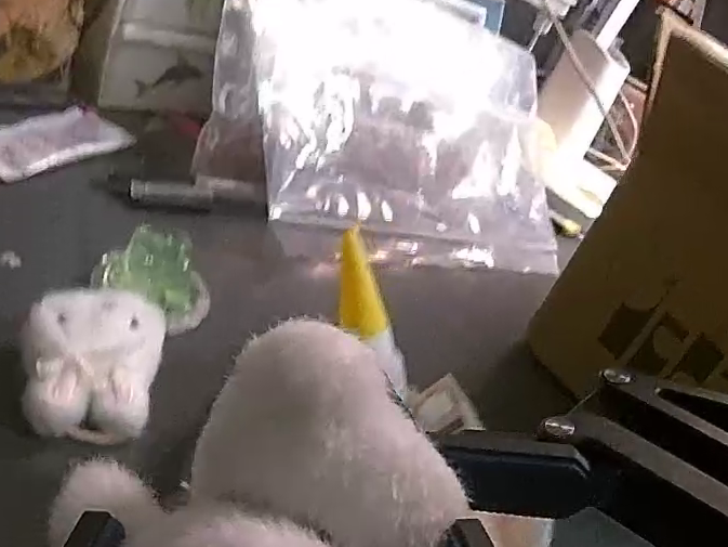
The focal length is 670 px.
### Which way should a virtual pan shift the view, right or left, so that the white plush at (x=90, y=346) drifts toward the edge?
right

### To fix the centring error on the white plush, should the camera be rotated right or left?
left

